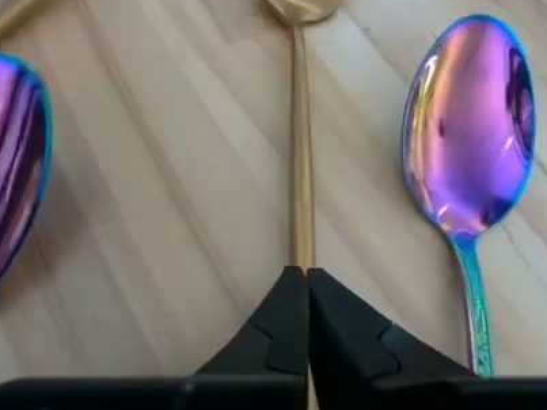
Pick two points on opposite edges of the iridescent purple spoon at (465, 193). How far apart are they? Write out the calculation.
Actual size: about 3.3 cm
Endpoints: (407, 187), (517, 199)
Size in the image = sqrt((517 - 407)^2 + (199 - 187)^2) = 111 px
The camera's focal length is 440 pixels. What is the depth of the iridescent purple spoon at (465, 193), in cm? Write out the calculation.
Distance from the camera = focal length * actual size / size in the image = 440 * 3.3 / 111 = 13.1 cm
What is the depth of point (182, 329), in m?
0.106
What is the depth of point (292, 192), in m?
0.126
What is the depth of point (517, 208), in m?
0.138
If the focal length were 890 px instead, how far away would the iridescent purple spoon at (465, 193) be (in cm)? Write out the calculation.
Distance from the camera = focal length * actual size / size in the image = 890 * 3.3 / 111 = 26.5 cm
